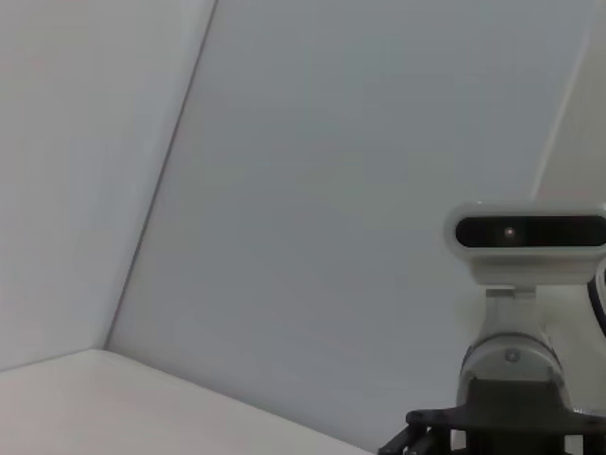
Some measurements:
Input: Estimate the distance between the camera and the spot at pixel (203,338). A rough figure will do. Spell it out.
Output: ninety-five centimetres
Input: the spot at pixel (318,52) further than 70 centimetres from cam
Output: yes
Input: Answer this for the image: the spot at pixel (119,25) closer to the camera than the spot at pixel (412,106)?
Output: yes
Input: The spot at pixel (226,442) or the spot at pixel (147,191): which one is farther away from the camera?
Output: the spot at pixel (147,191)
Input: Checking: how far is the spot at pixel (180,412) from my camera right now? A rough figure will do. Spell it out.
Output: eighty-four centimetres
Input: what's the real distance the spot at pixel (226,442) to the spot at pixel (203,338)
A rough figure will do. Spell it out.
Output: seventeen centimetres
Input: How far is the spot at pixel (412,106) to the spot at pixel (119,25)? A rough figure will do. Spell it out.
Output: thirty centimetres
